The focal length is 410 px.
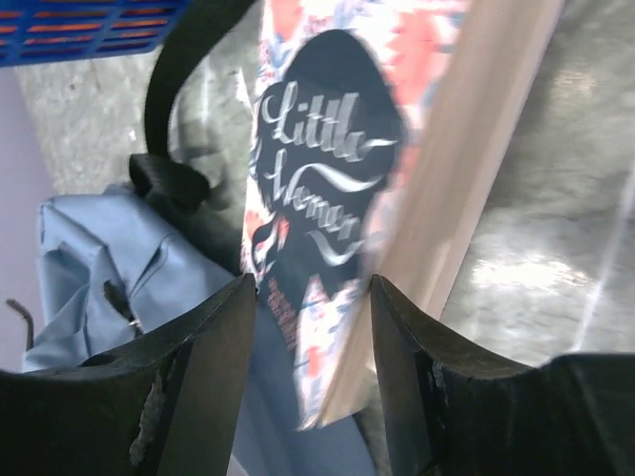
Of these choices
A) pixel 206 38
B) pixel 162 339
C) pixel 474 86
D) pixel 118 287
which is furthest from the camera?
pixel 118 287

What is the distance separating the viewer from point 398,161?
0.129m

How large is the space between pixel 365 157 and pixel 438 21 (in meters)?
0.045

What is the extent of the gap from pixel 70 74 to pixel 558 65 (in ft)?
1.599

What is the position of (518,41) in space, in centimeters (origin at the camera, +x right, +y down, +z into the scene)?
(6.3, -6.2, 12.7)

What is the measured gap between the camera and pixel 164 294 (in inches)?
10.58

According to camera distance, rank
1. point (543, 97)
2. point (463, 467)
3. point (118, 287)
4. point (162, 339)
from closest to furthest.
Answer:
point (463, 467) < point (162, 339) < point (543, 97) < point (118, 287)

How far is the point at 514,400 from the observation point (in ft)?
0.134

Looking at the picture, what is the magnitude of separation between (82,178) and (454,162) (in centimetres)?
51.1

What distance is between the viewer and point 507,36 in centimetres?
12.2

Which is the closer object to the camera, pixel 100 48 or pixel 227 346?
pixel 227 346

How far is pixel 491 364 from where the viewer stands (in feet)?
0.231

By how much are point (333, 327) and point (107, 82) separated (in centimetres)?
35.8

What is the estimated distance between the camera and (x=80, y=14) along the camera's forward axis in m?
0.224

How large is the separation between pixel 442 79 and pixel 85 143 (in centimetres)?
47.3

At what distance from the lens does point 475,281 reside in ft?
0.603

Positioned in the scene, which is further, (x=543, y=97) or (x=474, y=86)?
(x=543, y=97)

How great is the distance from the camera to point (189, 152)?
323mm

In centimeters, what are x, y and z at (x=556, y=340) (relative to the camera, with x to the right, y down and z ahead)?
(9.7, 4.2, 16.5)

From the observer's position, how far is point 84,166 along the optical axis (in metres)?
0.499

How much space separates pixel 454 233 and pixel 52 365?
0.271 metres

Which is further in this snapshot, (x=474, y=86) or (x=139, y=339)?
(x=474, y=86)

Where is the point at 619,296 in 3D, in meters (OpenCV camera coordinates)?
(0.109, 0.021, 0.145)
